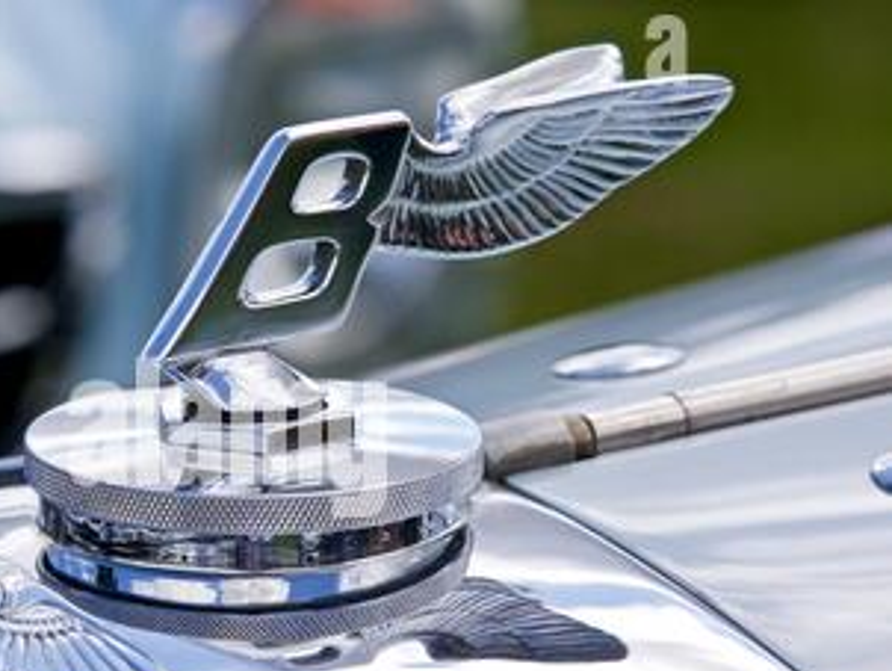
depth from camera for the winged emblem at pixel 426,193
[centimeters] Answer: About 61.9 cm.
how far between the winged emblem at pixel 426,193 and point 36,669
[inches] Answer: They're about 4.2 in apart.
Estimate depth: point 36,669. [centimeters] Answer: I'd estimate 59.1 cm.
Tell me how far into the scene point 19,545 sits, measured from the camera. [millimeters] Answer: 636 mm.
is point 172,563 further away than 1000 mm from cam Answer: no
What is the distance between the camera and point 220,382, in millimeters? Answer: About 615 mm.
